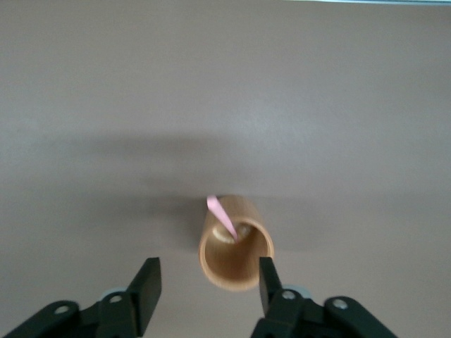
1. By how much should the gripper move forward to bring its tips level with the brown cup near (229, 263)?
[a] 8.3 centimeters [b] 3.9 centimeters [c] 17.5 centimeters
c
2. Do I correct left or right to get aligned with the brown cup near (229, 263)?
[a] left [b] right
b
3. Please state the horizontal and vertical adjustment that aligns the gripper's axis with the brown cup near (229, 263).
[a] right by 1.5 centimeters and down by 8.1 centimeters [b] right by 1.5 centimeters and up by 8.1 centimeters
a
